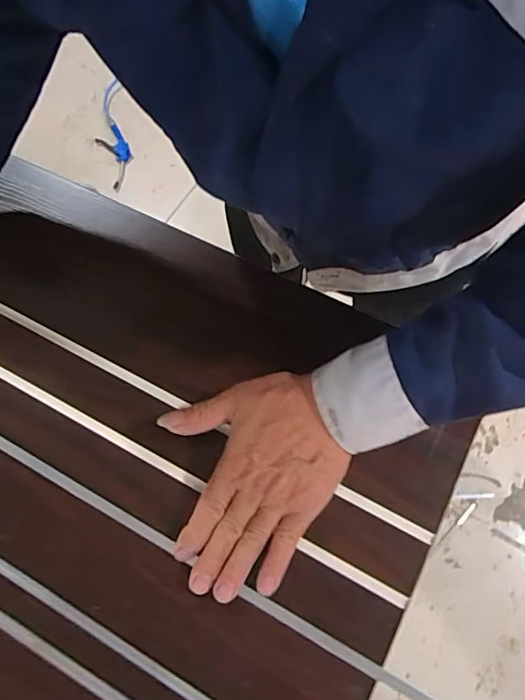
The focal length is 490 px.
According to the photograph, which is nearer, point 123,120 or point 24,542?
point 24,542

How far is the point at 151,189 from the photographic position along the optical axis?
1.534m

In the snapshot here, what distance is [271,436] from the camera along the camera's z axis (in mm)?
356

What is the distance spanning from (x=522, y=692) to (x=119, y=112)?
192.0 centimetres

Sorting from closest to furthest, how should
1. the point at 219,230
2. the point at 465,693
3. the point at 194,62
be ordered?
the point at 194,62 < the point at 465,693 < the point at 219,230

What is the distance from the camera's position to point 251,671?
0.350 metres

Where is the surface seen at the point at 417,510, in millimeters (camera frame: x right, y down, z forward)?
(121, 125, 383)

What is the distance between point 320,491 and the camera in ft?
1.169

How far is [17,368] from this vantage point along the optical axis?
440mm

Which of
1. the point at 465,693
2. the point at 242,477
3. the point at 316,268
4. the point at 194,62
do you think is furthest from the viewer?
the point at 465,693

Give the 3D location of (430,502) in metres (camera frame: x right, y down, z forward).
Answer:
(0.131, 0.119, 0.384)

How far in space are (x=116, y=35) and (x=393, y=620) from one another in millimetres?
416

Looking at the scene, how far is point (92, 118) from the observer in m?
1.619

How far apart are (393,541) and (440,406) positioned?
0.405ft

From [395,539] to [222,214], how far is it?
124.3cm

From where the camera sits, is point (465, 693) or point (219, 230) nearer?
point (465, 693)

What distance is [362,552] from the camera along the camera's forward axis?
37.3 cm

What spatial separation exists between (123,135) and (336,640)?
162.3 cm

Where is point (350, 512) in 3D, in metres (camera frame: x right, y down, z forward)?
(0.069, 0.128, 0.387)

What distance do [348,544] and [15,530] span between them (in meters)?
0.268

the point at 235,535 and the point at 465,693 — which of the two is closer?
the point at 235,535

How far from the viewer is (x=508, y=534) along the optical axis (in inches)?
45.05

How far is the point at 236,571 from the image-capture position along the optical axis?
363 millimetres
